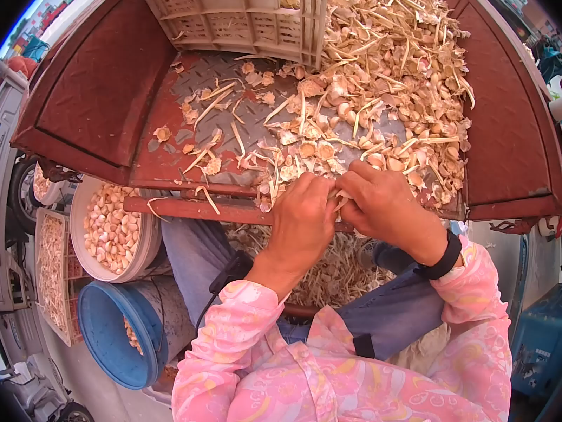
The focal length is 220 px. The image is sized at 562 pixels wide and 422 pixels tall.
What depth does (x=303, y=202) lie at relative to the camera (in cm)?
20.4

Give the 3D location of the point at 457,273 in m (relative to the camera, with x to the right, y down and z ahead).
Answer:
(0.204, 0.070, 0.179)

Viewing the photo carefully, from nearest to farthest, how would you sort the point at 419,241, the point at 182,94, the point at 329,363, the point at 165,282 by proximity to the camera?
the point at 419,241 < the point at 329,363 < the point at 182,94 < the point at 165,282

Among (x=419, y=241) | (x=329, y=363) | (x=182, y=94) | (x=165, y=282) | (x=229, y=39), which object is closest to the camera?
(x=419, y=241)

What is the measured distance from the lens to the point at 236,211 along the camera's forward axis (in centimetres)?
30.4

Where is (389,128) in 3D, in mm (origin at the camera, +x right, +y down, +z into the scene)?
(188, -144, 322)

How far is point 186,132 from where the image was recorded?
1.042 feet

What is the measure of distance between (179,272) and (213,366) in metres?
0.21

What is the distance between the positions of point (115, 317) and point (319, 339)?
2.033ft

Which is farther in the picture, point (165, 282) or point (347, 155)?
point (165, 282)

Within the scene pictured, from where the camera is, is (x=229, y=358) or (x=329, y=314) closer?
(x=229, y=358)

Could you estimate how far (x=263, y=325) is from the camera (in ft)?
0.74

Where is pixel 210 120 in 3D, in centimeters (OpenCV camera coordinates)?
(-11.7, -15.1, 32.2)

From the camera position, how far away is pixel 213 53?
1.120 ft

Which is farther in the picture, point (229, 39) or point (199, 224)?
point (199, 224)

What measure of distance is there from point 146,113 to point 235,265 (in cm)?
31.0

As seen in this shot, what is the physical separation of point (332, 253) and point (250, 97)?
47.4 cm

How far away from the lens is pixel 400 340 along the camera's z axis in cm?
27.5

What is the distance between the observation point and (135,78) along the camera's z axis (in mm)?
253

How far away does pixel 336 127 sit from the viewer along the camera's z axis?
0.33 meters

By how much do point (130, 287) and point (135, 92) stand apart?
17.80 inches

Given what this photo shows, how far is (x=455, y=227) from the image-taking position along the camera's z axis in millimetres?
604

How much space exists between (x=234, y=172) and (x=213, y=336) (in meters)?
0.22
